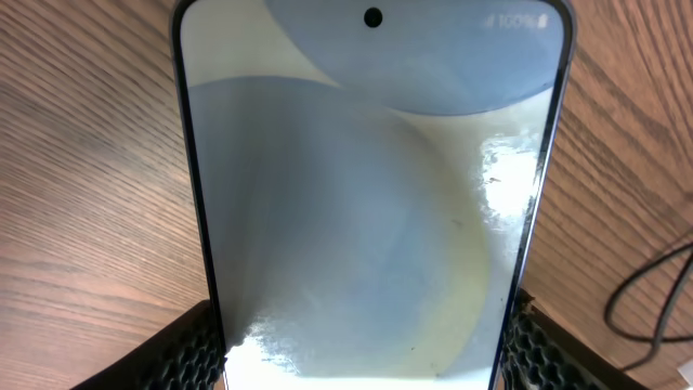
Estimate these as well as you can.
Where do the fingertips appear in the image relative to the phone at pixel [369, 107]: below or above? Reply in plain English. The fingertips appear below the phone at pixel [369, 107] in the image.
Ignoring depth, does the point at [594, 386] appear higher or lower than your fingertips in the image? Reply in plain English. The point at [594, 386] is lower in the image.
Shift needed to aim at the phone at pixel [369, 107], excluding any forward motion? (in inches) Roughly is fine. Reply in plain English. 0 inches to the right and 2 inches up.
